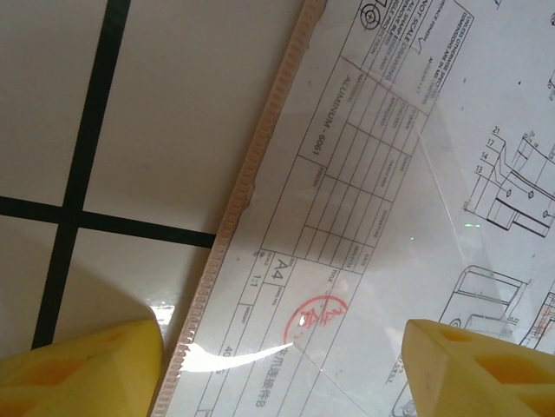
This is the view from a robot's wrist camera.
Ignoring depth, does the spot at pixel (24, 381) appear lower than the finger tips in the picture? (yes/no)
yes

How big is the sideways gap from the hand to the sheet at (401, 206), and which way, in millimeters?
right by 40 millimeters

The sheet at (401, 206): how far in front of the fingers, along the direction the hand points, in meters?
0.033 meters

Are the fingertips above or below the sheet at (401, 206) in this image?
below

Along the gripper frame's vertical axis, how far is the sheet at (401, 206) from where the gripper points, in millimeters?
up by 24 millimeters

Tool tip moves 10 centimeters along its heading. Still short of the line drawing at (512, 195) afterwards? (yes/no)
no

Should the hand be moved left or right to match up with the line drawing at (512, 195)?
right

